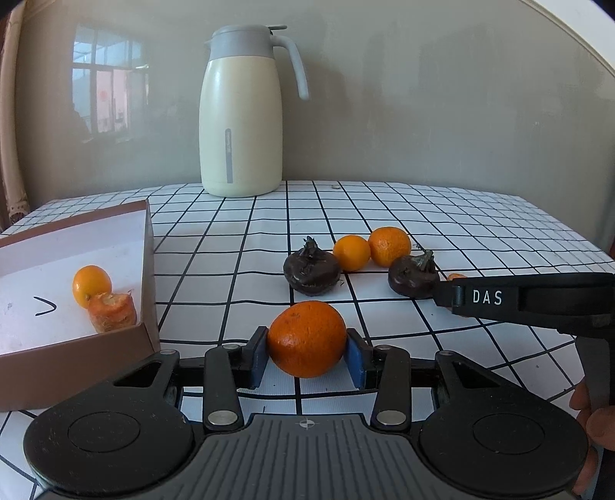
sensor-to-spot at pixel (x=364, y=144) distance (cm) = 50.3
the spot at pixel (x=223, y=324) distance from lens (cm) = 18.5
camera range to the spot at pixel (x=107, y=64) (cm) = 36.1
the spot at pixel (x=336, y=210) camera distance (cm) = 37.8
distance camera to the spot at pixel (x=385, y=380) (cm) = 7.9
lens-to-spot at pixel (x=282, y=215) distance (cm) = 35.8
range to the spot at pixel (x=359, y=376) (cm) = 10.1
